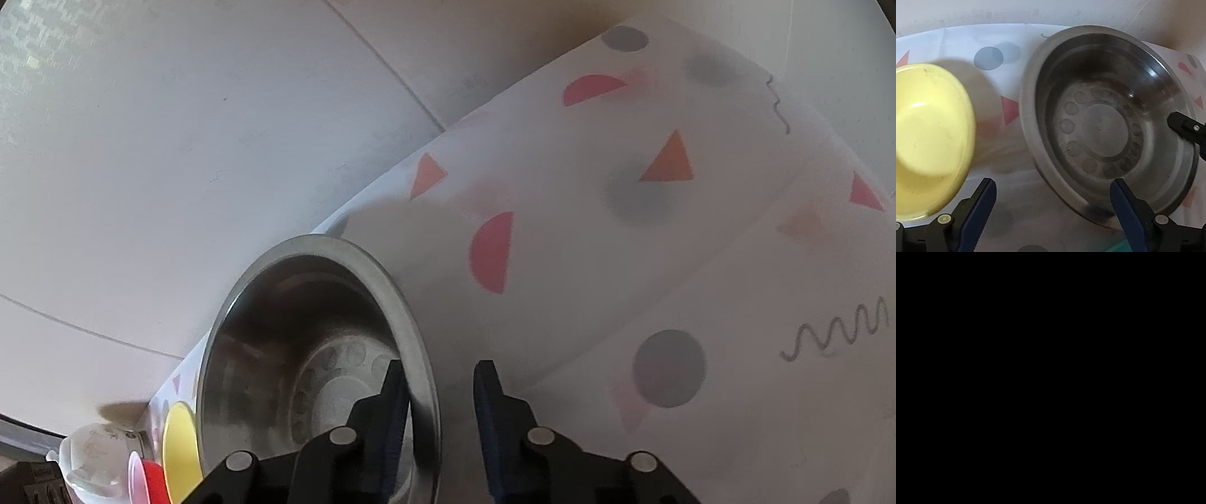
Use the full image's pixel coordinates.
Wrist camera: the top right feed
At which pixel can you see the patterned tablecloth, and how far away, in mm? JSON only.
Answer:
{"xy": [1005, 222], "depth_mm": 141}

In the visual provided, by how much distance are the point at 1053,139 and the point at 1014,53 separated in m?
0.106

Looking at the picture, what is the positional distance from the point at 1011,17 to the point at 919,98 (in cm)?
15.4

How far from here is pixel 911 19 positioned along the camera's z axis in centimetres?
15.7

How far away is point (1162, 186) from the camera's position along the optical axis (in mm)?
146

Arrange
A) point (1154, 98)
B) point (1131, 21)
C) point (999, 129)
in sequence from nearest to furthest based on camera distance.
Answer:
point (999, 129) < point (1154, 98) < point (1131, 21)

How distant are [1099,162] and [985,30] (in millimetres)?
200

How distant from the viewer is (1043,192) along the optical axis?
0.158m

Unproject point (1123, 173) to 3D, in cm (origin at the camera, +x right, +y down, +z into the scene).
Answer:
(7.3, 4.8, 17.7)

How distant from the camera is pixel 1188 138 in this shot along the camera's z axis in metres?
0.153

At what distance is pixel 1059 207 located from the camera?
15.6 cm

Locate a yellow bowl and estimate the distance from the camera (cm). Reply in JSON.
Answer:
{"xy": [910, 142], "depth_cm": 13.8}

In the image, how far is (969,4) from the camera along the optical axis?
0.575 feet

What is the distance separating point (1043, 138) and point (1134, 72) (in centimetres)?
13.4

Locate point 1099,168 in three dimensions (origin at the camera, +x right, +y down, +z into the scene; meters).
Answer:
(0.047, 0.042, 0.177)

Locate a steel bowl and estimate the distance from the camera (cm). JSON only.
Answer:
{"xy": [1103, 118], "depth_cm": 19.6}

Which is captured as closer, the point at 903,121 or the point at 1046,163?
the point at 1046,163

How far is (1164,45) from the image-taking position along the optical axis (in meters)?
0.325

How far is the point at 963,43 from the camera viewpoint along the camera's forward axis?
185 millimetres
